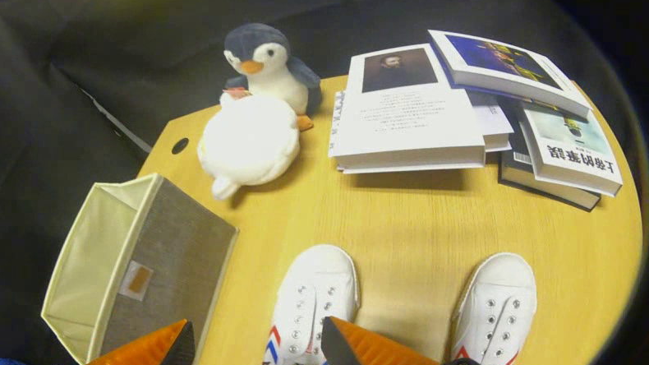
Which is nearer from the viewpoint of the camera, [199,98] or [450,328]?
[450,328]

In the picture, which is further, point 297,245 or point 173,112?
point 173,112

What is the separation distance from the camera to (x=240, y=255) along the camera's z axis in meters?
0.394

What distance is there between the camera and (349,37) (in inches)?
20.01

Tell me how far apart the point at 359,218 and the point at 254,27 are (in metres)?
0.371

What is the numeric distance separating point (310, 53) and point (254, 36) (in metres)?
0.233

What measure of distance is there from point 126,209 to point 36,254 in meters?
0.673

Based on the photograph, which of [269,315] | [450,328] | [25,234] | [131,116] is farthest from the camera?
[131,116]

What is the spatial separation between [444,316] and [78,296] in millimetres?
520

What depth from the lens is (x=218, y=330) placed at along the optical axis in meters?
0.312

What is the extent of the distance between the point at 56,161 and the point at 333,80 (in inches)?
37.62

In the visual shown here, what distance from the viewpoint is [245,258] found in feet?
1.271

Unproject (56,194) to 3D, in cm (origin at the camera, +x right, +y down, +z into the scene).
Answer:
(-91.0, 0.6, 58.8)

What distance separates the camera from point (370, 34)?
49.3 cm

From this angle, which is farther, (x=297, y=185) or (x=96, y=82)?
(x=96, y=82)

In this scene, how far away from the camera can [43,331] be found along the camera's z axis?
0.380 meters

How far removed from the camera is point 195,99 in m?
0.723

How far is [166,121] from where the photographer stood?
2.658ft

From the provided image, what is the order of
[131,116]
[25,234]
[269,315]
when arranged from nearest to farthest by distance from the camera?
1. [269,315]
2. [25,234]
3. [131,116]

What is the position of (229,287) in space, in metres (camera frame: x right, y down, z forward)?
(-0.138, 0.181, 0.359)

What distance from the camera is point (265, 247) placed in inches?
15.44

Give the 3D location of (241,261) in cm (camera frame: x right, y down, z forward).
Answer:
(-12.5, 14.0, 38.4)

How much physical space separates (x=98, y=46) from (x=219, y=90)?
0.451m
